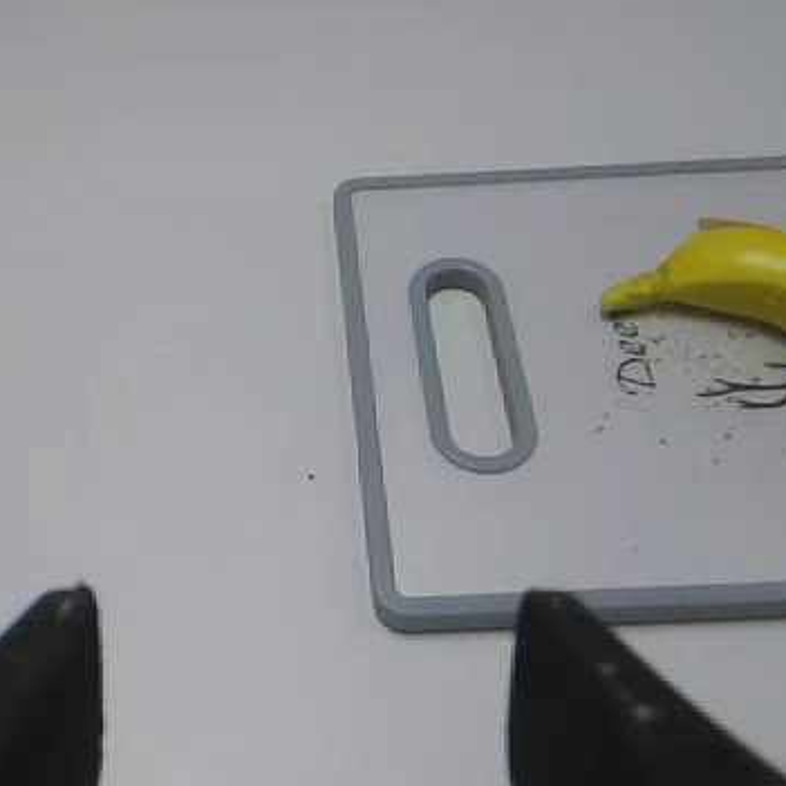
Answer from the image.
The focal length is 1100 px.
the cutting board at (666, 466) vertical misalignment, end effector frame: 3.9 inches down.
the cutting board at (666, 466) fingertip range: 12.3 inches.
